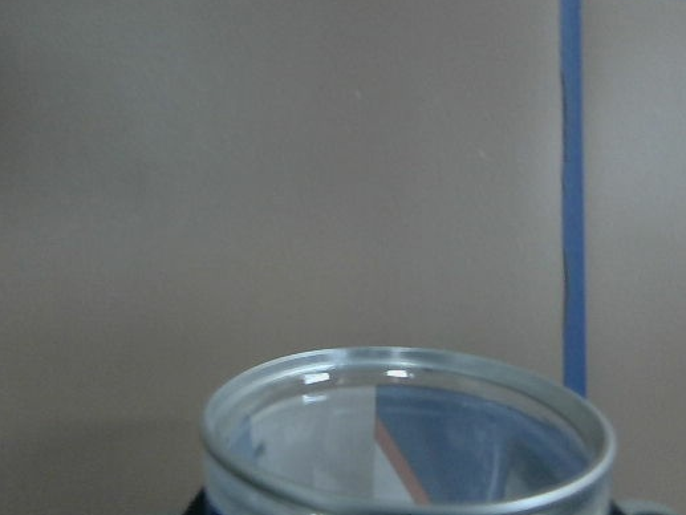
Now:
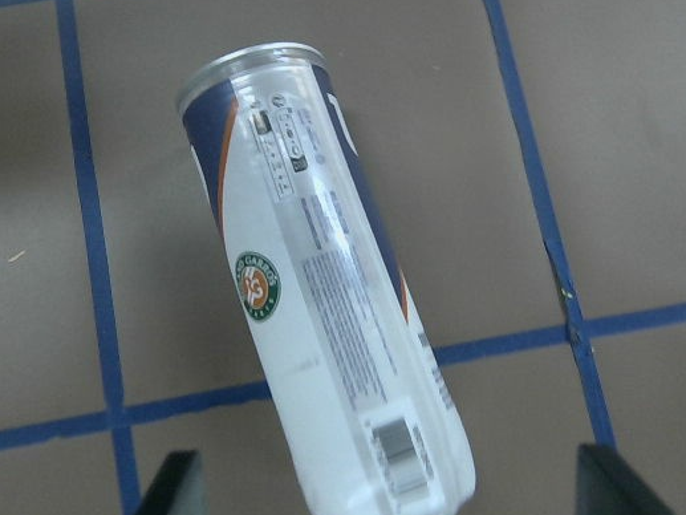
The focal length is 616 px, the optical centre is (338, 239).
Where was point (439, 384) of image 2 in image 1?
out of view
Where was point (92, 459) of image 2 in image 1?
out of view
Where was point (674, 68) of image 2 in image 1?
out of view
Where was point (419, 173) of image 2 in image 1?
[423, 296]
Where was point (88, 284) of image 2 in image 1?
out of view
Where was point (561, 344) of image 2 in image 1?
out of view
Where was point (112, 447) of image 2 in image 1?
out of view
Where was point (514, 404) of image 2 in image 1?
out of view
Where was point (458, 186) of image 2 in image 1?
[470, 327]
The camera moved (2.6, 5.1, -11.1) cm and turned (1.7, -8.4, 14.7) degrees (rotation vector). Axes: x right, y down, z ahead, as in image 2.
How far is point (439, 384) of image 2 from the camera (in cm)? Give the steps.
Match in image 1: out of view, so can't triangulate
Depth ≈ 26.3 cm
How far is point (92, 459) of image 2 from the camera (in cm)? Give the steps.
Match in image 1: out of view, so can't triangulate
Depth ≈ 30.5 cm
